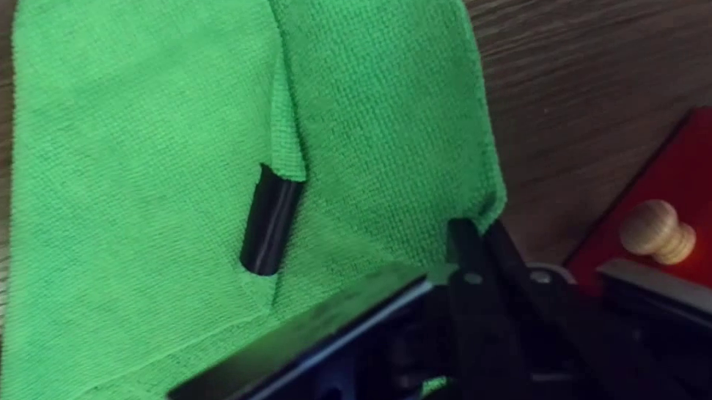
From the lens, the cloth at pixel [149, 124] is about 21.2 cm away.
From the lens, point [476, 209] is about 17.0 cm away.
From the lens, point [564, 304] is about 10.9 cm away.
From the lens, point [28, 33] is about 20.1 cm away.
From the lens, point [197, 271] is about 23.3 cm away.
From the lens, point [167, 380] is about 24.5 cm away.
